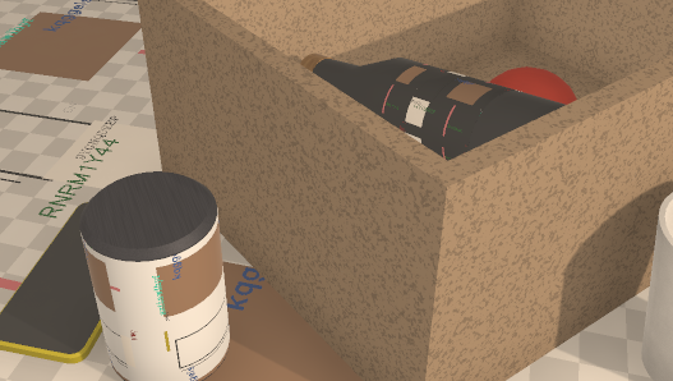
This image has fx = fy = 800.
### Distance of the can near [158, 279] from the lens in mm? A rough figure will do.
405 millimeters

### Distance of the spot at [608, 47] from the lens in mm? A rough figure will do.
727 millimeters

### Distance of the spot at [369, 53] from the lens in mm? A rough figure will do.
691 millimeters

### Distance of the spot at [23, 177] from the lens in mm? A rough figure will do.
625 millimeters

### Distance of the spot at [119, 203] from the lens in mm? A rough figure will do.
424 millimeters

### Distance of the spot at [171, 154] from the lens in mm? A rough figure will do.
597 millimeters

